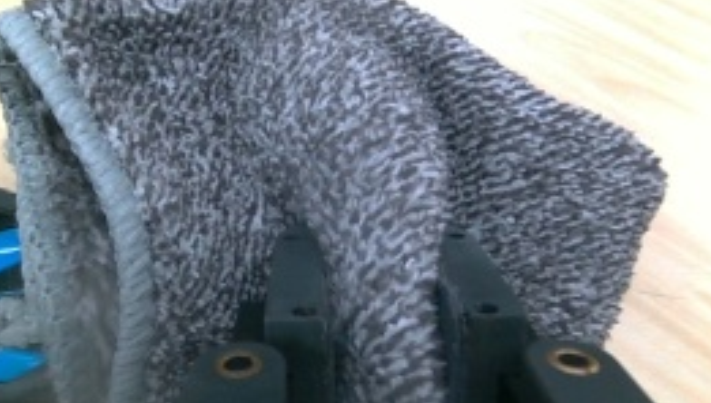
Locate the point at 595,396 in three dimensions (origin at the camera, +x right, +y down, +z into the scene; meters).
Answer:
(0.025, 0.020, 0.062)

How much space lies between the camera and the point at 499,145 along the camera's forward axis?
0.374 feet

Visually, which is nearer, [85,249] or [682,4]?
[85,249]

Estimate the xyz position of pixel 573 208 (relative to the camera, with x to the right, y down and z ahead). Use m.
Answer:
(0.038, 0.001, 0.107)

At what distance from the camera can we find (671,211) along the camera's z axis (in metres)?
0.241

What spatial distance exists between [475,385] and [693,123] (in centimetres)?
23.4

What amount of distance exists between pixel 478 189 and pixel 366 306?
3.7cm

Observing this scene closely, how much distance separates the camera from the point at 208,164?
0.099 metres

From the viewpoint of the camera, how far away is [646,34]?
0.285m

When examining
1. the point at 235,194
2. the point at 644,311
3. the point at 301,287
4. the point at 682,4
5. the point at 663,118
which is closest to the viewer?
the point at 301,287

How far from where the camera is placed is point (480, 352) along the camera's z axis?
0.243ft

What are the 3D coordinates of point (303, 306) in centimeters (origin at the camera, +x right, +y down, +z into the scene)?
(-0.7, 1.3, 7.5)

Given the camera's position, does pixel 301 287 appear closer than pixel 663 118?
Yes

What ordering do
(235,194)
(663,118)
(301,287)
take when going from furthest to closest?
(663,118) → (235,194) → (301,287)

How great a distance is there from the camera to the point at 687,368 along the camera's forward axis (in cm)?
21.0

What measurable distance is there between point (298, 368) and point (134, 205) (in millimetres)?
38

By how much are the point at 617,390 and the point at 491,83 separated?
0.239ft

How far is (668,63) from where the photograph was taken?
277 millimetres

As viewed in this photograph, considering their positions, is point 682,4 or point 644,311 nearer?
point 644,311

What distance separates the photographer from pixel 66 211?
0.325 ft

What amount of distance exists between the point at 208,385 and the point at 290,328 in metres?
0.013

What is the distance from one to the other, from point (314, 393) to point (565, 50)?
0.248 m

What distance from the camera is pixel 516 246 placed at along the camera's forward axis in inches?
4.15
